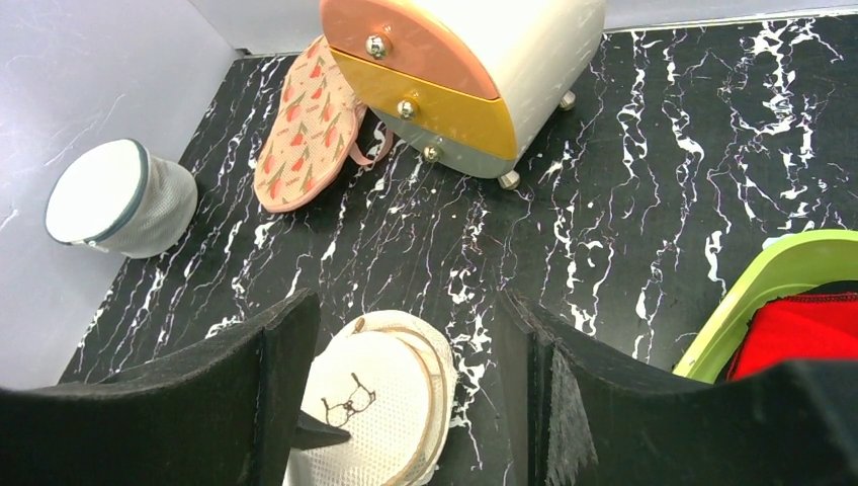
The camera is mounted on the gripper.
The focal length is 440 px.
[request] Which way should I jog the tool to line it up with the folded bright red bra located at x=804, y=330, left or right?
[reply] right
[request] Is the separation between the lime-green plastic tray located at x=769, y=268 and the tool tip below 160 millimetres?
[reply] no
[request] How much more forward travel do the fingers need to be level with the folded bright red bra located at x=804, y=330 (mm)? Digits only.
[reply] 72
